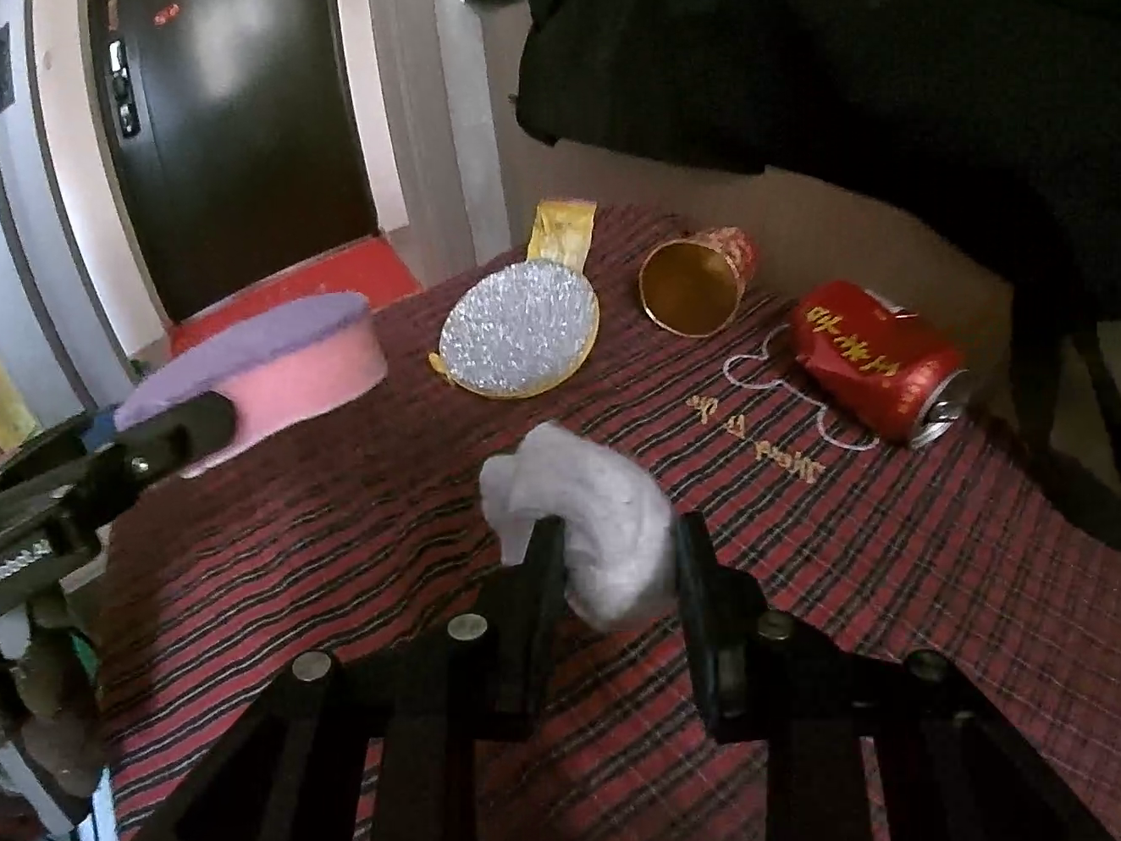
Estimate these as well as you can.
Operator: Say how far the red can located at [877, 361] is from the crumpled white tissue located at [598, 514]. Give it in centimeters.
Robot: Approx. 19.7 centimeters
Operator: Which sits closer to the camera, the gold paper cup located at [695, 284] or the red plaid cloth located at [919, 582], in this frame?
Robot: The red plaid cloth
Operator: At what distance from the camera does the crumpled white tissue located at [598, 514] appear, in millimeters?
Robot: Approx. 107 millimeters
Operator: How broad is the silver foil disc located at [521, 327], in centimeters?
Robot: Approx. 10.5 centimeters
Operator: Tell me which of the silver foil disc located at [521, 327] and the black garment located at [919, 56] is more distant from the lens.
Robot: The silver foil disc
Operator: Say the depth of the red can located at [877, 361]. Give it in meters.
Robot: Approx. 0.242 meters
